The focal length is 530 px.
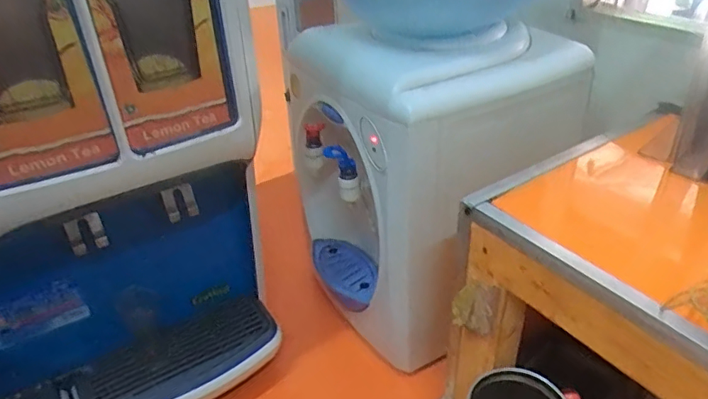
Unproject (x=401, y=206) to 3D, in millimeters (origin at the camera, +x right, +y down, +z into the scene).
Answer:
(56, 9, 622)

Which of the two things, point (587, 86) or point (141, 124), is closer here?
point (141, 124)

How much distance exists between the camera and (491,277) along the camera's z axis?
0.496 metres

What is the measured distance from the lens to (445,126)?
22.57 inches

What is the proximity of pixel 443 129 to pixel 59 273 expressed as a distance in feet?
1.577

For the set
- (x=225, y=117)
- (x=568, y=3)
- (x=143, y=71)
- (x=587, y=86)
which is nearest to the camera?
(x=143, y=71)

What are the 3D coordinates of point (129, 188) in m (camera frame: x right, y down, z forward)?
(-0.225, -0.011, 0.529)

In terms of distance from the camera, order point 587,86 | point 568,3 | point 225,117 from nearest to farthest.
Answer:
point 225,117 < point 587,86 < point 568,3

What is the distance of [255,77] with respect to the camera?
581mm

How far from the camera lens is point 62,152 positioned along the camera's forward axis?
48.7 cm

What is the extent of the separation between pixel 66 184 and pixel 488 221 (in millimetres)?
389

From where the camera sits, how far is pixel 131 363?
2.386ft

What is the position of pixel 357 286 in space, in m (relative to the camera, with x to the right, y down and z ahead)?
(0.005, 0.132, 0.800)

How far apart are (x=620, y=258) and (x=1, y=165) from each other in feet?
2.114

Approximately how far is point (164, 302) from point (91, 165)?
0.313 m

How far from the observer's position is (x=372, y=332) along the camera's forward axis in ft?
2.529

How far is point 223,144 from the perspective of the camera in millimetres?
564

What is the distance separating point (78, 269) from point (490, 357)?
19.45 inches

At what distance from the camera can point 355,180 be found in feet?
2.197

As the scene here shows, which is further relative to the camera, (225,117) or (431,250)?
(431,250)

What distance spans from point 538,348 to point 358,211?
0.325 metres

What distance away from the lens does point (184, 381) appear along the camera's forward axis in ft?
2.240
